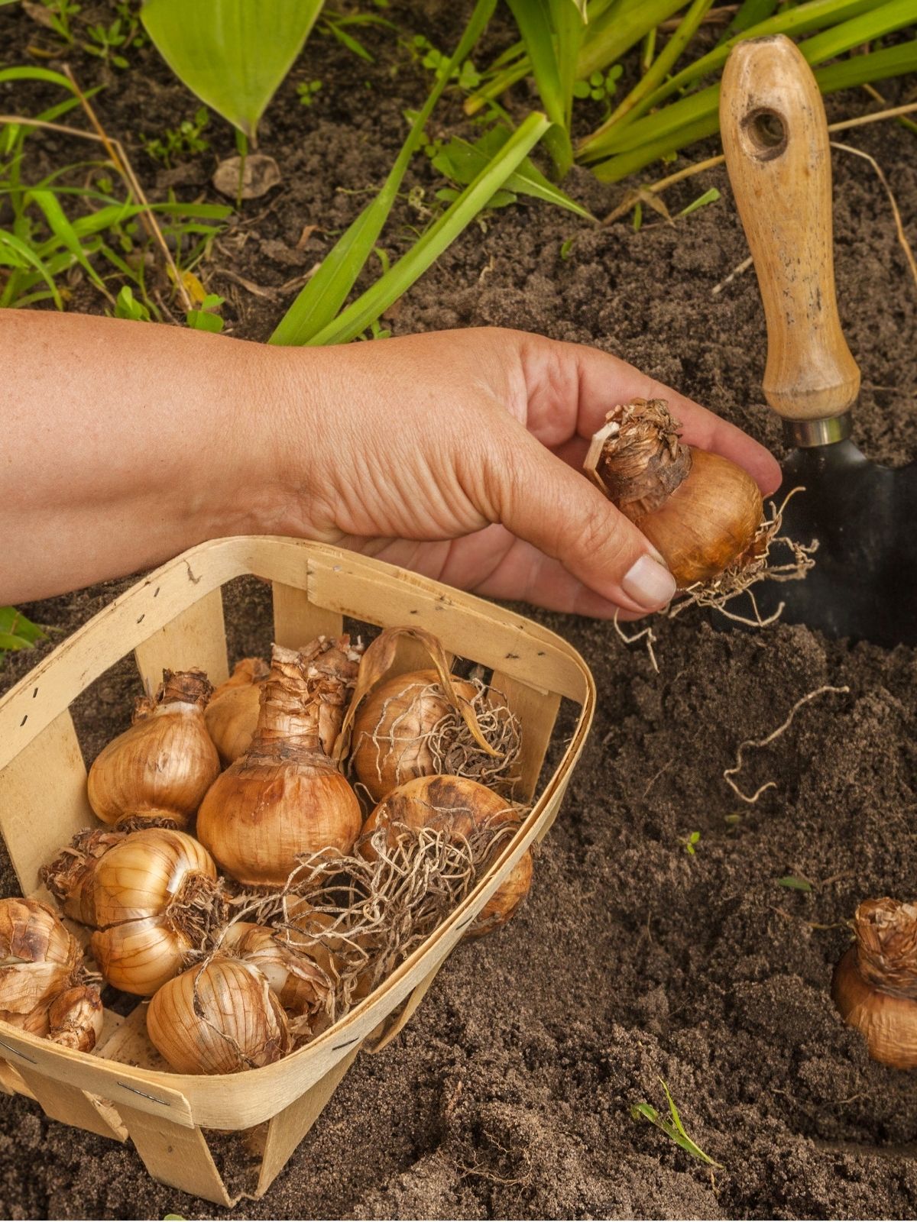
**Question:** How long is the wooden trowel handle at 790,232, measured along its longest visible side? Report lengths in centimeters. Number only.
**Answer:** 13

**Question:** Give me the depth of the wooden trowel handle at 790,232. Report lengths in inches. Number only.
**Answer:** 22

